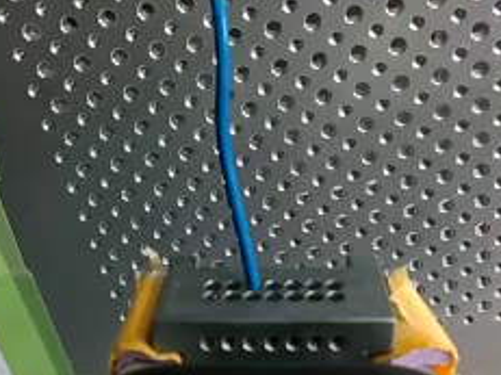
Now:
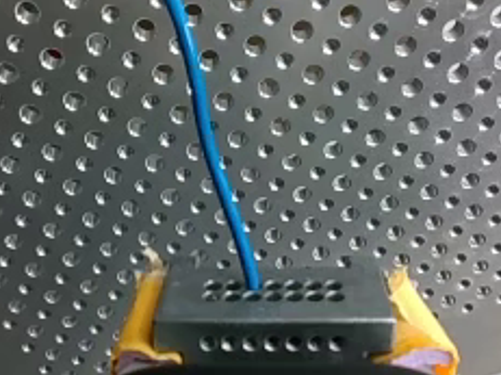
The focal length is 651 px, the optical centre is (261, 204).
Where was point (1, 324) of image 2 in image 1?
[98, 268]
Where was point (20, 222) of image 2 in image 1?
[136, 178]
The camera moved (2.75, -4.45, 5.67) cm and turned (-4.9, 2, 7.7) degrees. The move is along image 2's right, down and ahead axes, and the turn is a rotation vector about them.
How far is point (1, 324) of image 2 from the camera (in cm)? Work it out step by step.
Same point in image 1: (98, 268)
Lens distortion: small
Corrected for the turn = (98, 268) rotated by (4.9, -2, -7.7) degrees = (81, 235)
Shift in y = 235 - 324 = -89 px
Pixels from centre = 235 - 204 = 31 px
Depth = (focal length * move down - pixels from centre * move ahead) / shift = (651 * (-4.45) - 31 * 5.67) / (-89) = (-2896.95 - 175.77) / (-89) = -3072.72 / (-89) = 34.5 cm
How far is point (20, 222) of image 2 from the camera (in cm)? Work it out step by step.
Same point in image 1: (136, 178)
Lens distortion: small
Corrected for the turn = (136, 178) rotated by (4.9, -2, -7.7) degrees = (105, 140)
Shift in x = 105 - 20 = 85 px
Pixels from centre = 105 - 261 = -156 px
Depth = (focal length * move right - pixels from centre * move ahead) / shift = (651 * 2.75 - (-156) * 5.67) / 85 = (1790.25 - (-884.52)) / 85 = 2674.77 / 85 = 31.5 cm
